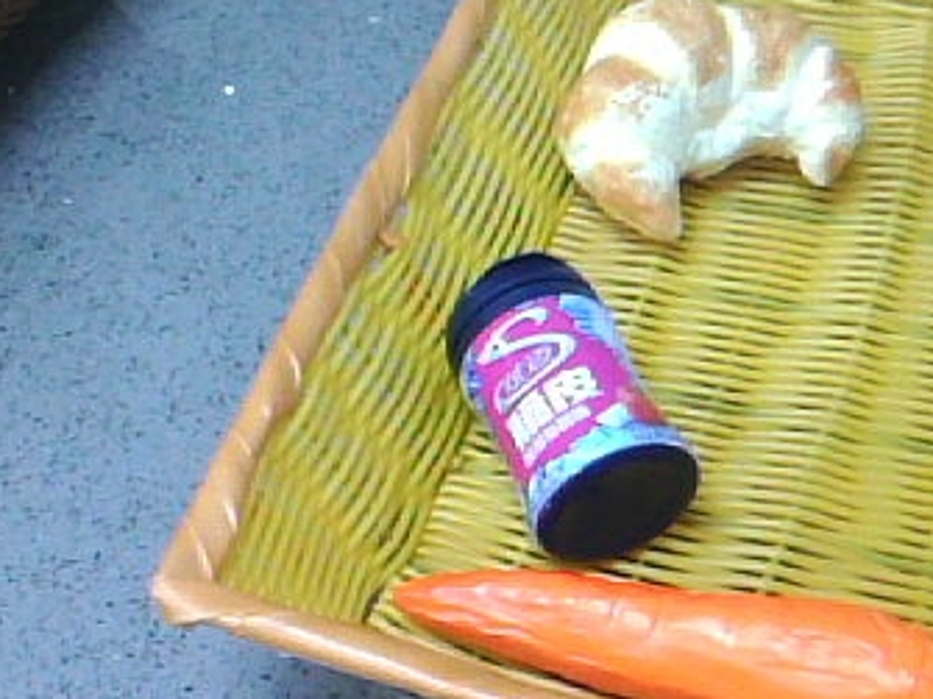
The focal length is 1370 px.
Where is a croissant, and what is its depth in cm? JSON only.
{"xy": [694, 82], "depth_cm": 44.7}
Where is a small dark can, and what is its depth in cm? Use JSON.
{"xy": [605, 472], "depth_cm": 34.9}
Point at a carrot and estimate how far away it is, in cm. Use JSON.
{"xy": [848, 680], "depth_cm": 31.6}
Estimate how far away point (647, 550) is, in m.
0.385
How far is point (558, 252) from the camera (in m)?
0.462
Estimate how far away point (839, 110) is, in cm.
45.0
